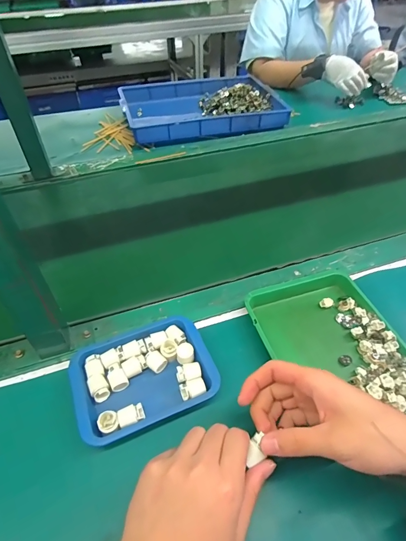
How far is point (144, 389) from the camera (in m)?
0.387
